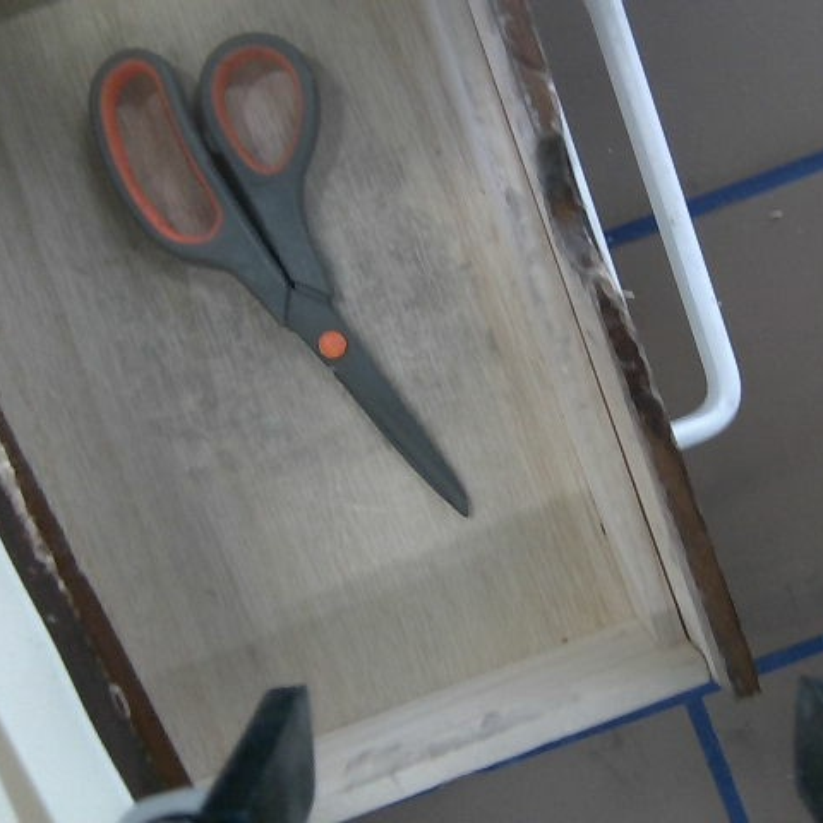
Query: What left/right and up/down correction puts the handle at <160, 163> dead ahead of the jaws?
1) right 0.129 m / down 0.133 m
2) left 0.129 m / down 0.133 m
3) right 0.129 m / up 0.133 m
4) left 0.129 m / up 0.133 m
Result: 4)
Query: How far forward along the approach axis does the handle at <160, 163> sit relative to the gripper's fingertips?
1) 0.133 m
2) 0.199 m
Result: 1)
